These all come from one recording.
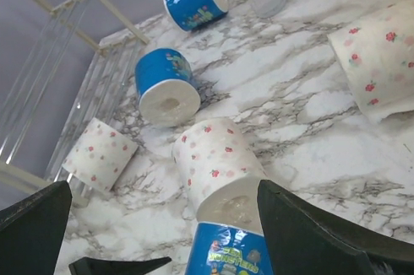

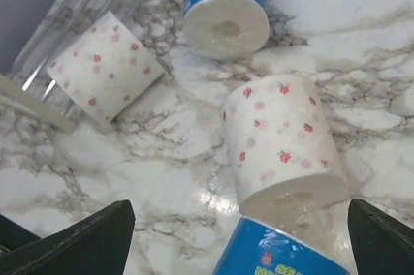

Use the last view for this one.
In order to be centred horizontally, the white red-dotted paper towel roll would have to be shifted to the right.
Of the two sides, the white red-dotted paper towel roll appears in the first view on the left.
